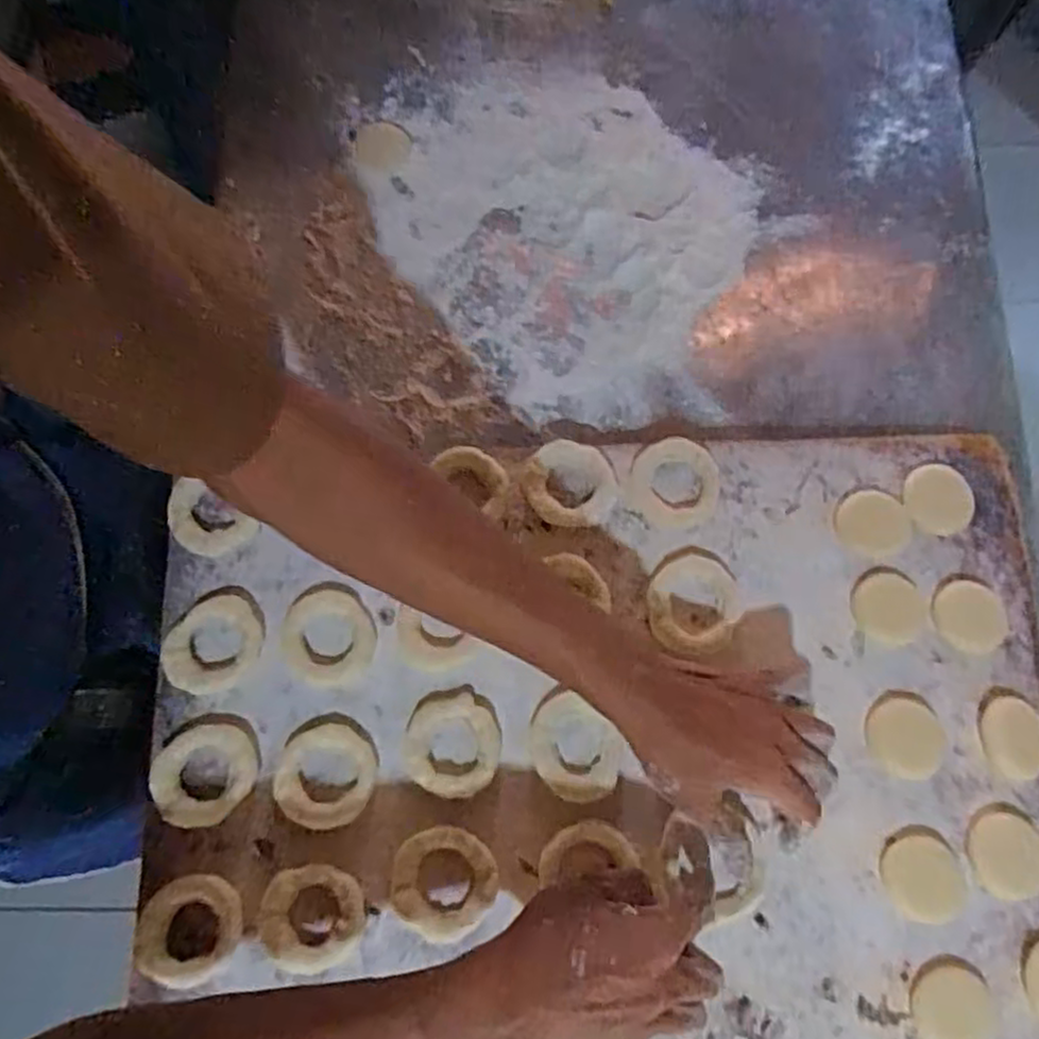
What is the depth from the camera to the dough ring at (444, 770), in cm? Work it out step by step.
Edge pixels: (457, 687), (457, 798)
Real size parallel to the image plane: about 7.0 cm
Apparent size = 798 - 687 = 111 px
Focal length: about 750 px
Depth = focal length * real size / apparent size = 750 * 7.0 / 111 = 47.3 cm
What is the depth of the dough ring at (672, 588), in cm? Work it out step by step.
Edge pixels: (694, 548), (694, 653)
Real size parallel to the image plane: about 7.0 cm
Apparent size = 653 - 548 = 105 px
Depth = focal length * real size / apparent size = 750 * 7.0 / 105 = 50.0 cm
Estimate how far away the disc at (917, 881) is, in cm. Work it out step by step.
Edge pixels: (921, 827), (921, 923)
Real size parallel to the image plane: about 5.9 cm
Apparent size = 923 - 827 = 96 px
Depth = focal length * real size / apparent size = 750 * 5.9 / 96 = 46.1 cm
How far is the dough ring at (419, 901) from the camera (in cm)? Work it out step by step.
Edge pixels: (443, 826), (443, 943)
Real size parallel to the image plane: about 7.1 cm
Apparent size = 943 - 826 = 117 px
Depth = focal length * real size / apparent size = 750 * 7.1 / 117 = 45.5 cm
